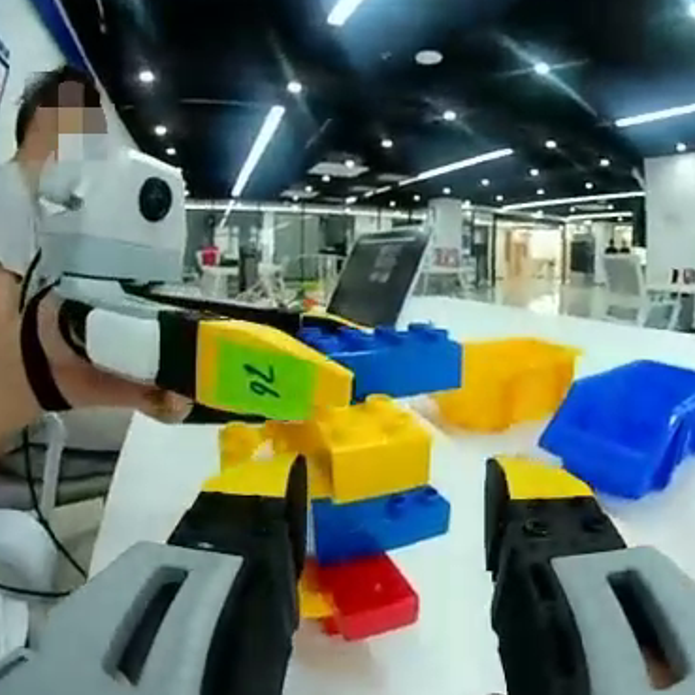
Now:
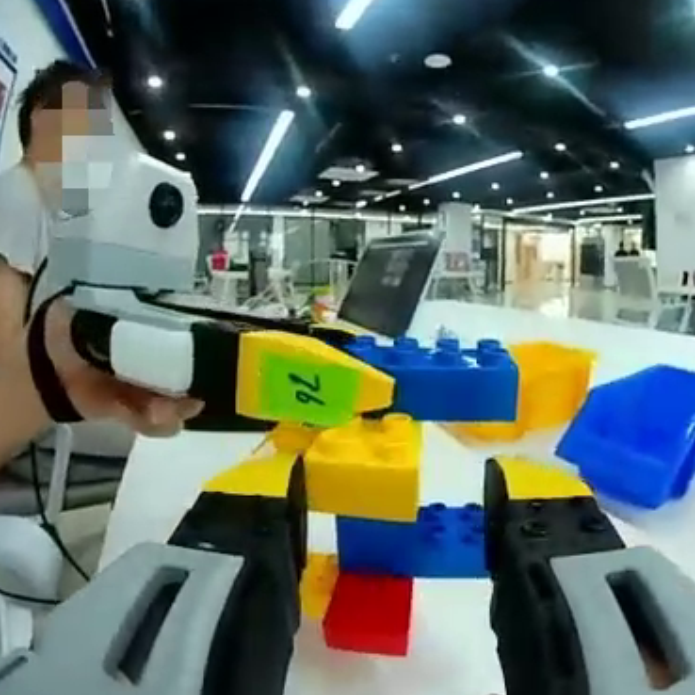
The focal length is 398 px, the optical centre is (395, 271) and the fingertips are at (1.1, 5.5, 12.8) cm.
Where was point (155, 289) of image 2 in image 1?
[144, 281]
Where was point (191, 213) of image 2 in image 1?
[179, 207]
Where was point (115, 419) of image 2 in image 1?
[103, 408]
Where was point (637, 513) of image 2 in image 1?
[618, 504]
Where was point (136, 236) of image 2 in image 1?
[125, 229]
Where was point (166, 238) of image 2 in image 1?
[155, 231]
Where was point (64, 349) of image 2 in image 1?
[54, 338]
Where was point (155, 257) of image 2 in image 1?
[142, 249]
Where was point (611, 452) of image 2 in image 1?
[593, 445]
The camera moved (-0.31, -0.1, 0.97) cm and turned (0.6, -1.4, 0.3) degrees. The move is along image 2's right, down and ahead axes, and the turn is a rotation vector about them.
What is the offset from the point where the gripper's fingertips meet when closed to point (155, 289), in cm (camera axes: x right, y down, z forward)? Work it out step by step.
Match in image 1: (144, 281)
Lens distortion: too large to triangulate
Estimated depth ≈ 16.6 cm
Right of the camera ≈ -11.5 cm
Down from the camera ≈ 0.8 cm
Offset = (right, down, depth) − fingertips = (-11.5, 0.8, 16.6) − (1.1, 5.5, 12.8) = (-12.6, -4.7, 3.8) cm
Would closing now pinch that exact spot? no
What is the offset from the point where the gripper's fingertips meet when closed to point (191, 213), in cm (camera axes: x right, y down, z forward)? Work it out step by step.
Match in image 1: (179, 207)
Lens distortion: too large to triangulate
Estimated depth ≈ 18.5 cm
Right of the camera ≈ -10.6 cm
Down from the camera ≈ -3.0 cm
Offset = (right, down, depth) − fingertips = (-10.6, -3.0, 18.5) − (1.1, 5.5, 12.8) = (-11.7, -8.5, 5.7) cm
Would closing now pinch that exact spot? no
